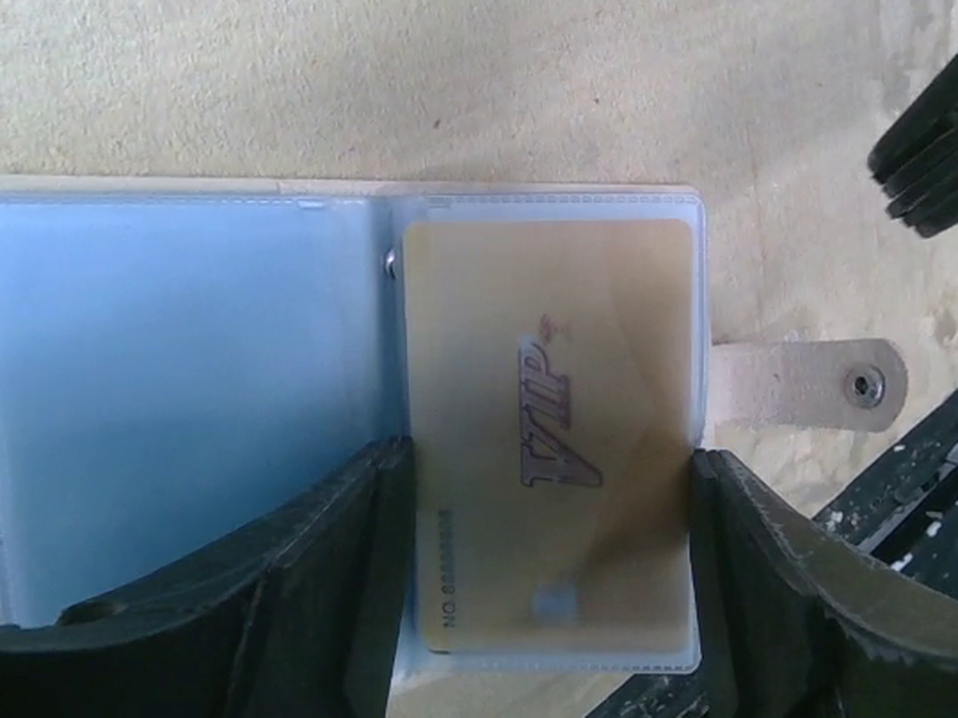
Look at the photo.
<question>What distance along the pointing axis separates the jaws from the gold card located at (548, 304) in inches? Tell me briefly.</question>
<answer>0.7 in forward.</answer>
